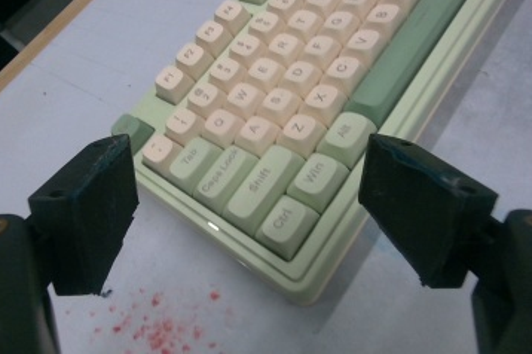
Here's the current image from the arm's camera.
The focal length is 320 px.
Query: From this vantage point, how far off is the Ctrl key located at column 292, row 219, in centimetres? No need to be exact.
Result: 13 centimeters
Query: depth from camera for the green spacebar located at column 381, row 88
Report lengths in centimetres. No need to be exact.
Result: 14 centimeters
Query: Length of the straight line joining the Ctrl key located at column 292, row 219 and the green spacebar located at column 381, row 88, in centimetres? No need to be exact.
Result: 7 centimeters
Query: What's the range from the camera to the keyboard located at column 300, row 75, in centimetres? No need to be exact.
Result: 16 centimeters
